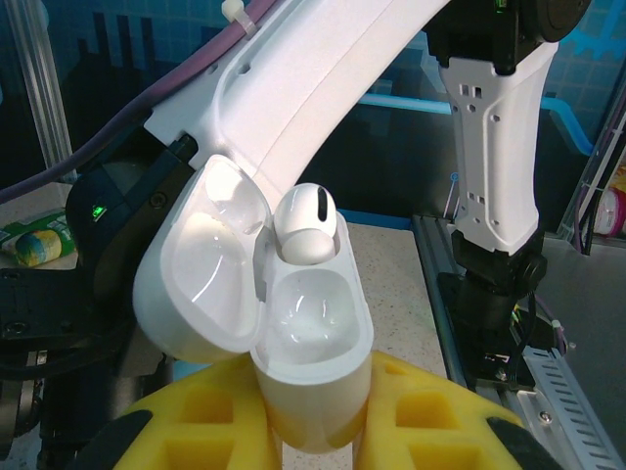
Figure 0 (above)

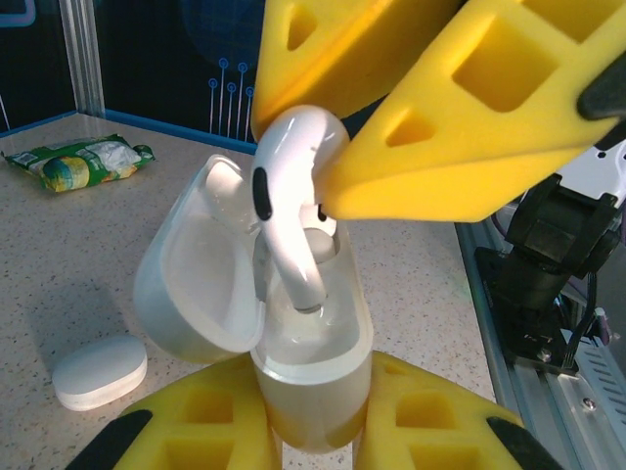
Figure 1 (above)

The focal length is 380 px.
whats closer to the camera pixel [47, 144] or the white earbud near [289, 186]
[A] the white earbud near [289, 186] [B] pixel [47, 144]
A

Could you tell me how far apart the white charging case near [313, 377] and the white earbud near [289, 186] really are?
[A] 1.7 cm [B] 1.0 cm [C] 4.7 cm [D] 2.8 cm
D

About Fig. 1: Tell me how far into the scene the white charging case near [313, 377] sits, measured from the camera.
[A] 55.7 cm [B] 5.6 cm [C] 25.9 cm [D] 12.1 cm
B

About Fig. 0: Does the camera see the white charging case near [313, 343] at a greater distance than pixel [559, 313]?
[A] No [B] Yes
A

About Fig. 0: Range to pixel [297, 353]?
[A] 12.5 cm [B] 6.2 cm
B

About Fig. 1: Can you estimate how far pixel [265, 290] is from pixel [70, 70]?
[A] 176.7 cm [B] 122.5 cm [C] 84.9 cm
C

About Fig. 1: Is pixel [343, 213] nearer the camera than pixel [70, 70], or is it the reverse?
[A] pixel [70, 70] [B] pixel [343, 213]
B

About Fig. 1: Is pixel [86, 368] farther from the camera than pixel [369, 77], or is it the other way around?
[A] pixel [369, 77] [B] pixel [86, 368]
B

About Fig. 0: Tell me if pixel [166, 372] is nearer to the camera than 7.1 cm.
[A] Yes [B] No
B

